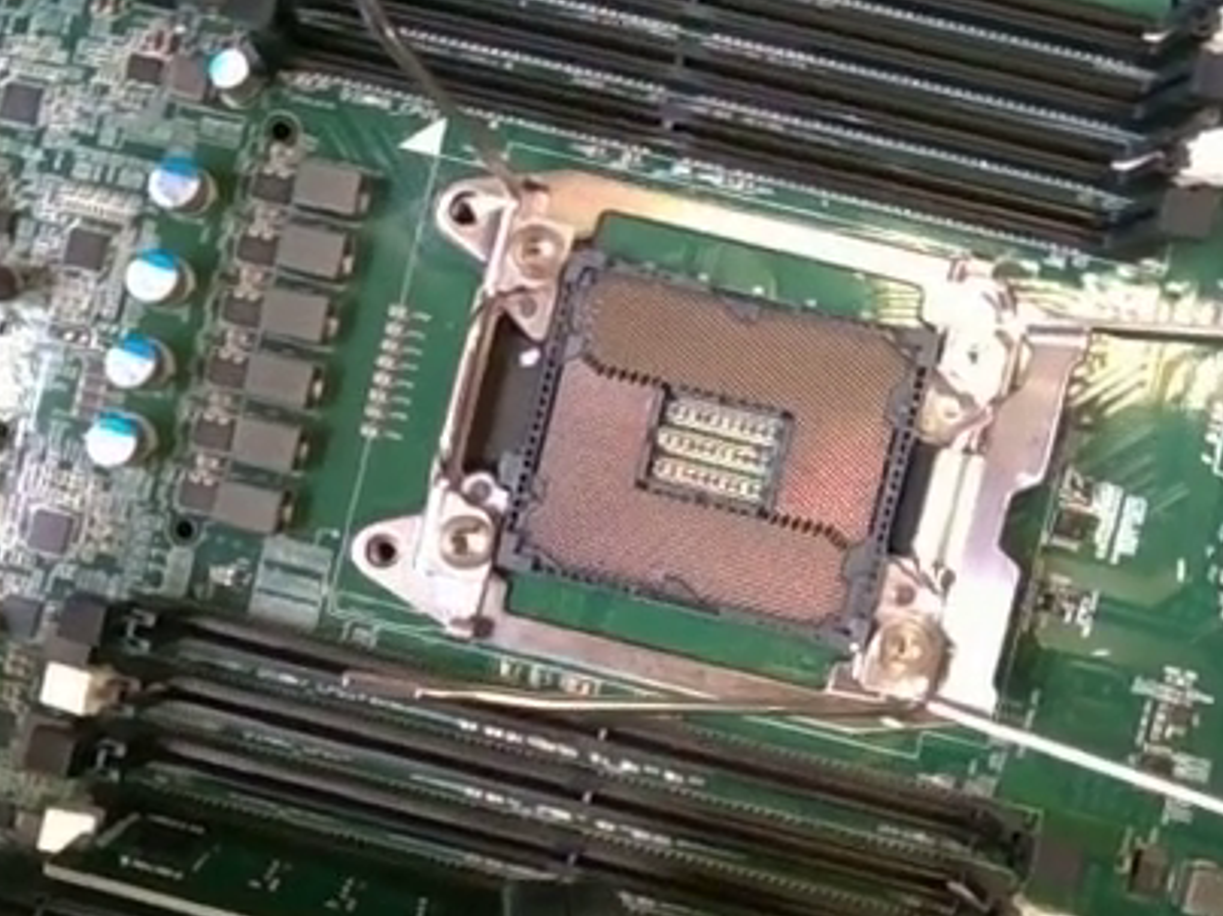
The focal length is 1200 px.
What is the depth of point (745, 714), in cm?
18.8
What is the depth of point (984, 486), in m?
0.18
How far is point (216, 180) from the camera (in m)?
0.19
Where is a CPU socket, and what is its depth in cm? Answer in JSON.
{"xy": [796, 474], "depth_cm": 18.7}
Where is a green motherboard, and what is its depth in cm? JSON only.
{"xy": [1215, 565], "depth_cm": 18.6}
